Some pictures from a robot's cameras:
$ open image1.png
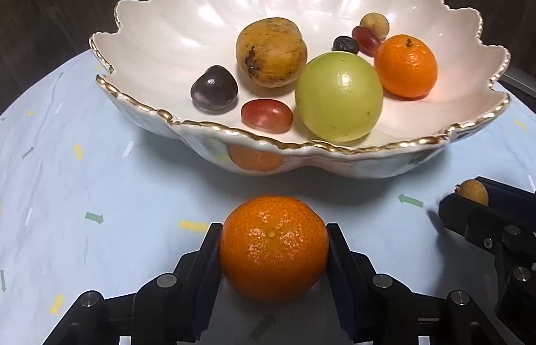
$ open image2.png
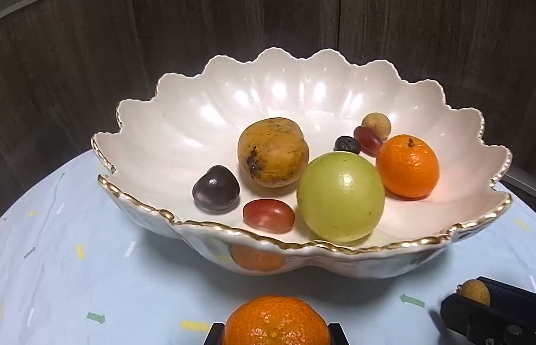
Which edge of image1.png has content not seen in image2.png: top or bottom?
Bottom
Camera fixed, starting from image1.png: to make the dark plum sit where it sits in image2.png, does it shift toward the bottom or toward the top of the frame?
Toward the bottom
